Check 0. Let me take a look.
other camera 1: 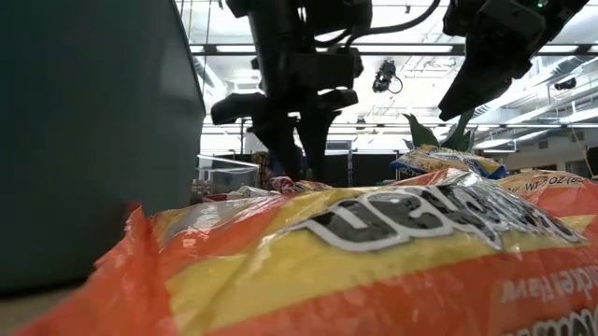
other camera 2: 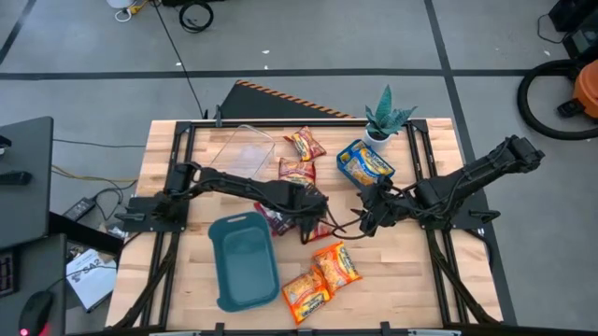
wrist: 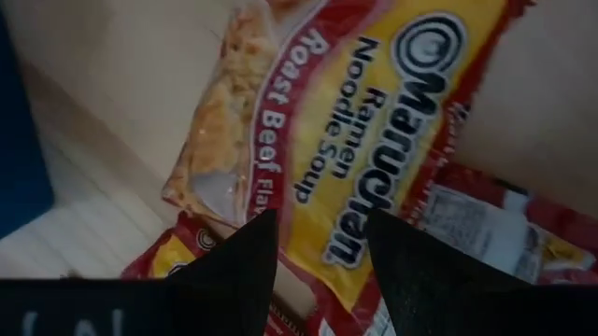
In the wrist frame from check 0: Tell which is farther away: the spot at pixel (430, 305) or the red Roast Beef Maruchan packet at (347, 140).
red Roast Beef Maruchan packet at (347, 140)
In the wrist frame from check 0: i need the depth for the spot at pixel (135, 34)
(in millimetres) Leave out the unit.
184
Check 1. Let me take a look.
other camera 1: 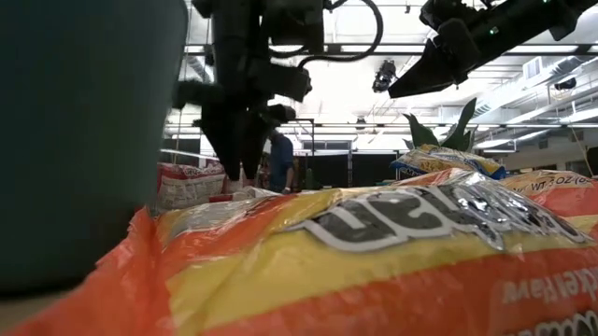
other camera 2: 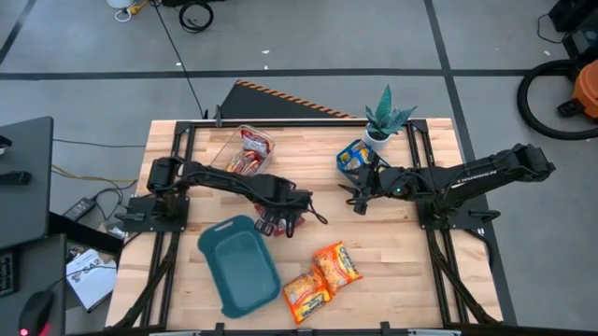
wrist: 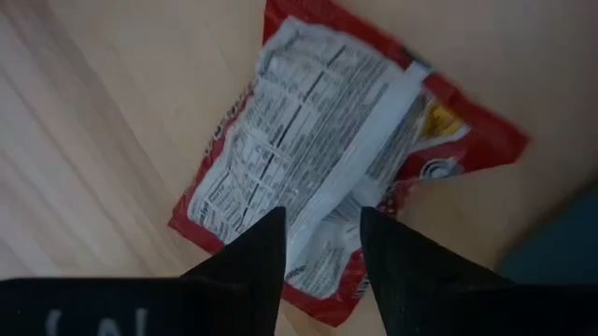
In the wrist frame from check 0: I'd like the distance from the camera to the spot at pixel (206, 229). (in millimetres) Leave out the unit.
201
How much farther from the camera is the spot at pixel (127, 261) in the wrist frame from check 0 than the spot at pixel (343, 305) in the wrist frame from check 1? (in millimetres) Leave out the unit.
65
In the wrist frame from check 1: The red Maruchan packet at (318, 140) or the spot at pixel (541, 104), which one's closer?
red Maruchan packet at (318, 140)
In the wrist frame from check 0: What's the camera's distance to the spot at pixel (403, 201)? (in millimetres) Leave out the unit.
117
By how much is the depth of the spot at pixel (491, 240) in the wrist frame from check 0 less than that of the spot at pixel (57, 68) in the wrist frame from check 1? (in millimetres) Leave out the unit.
49
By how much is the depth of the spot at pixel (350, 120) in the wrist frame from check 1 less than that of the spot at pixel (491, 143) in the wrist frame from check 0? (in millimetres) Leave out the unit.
28
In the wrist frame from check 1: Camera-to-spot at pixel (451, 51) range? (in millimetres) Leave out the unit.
141
